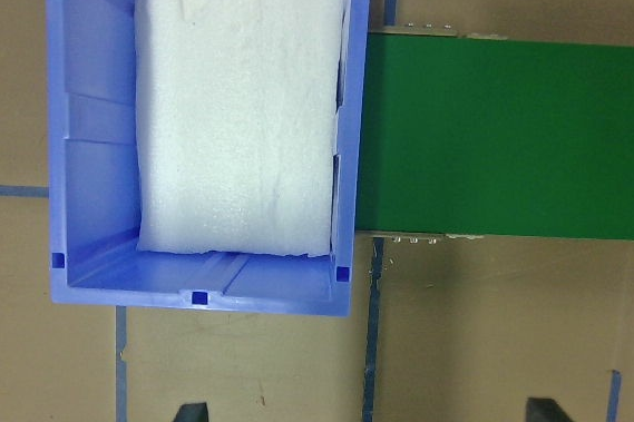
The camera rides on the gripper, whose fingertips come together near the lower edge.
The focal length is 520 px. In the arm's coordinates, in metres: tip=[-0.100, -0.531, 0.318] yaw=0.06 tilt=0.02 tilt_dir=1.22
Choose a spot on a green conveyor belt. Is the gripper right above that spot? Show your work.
Green conveyor belt: at (506, 137)
Where the gripper would land: (341, 287)
Gap right in the image: about 0.131 m
Gap up in the image: about 0.101 m
Image right, in the arm's axes = (cos(yaw), sin(yaw)) = (cos(0.06), sin(0.06)) = (0.998, 0.060)
Image up, in the arm's axes = (-sin(yaw), cos(yaw)) = (-0.060, 0.998)
Move = gap right * image right + gap up * image up = 0.131 * (0.998, 0.060) + 0.101 * (-0.060, 0.998) = (0.125, 0.109) m
New position = tip + move = (-0.100, -0.531) + (0.125, 0.109) = (0.025, -0.422) m
Length of the move = sqrt(0.125^2 + 0.109^2) = 0.166 m
Lined up (within 0.02 m)? 0.166 >= 0.02, so no
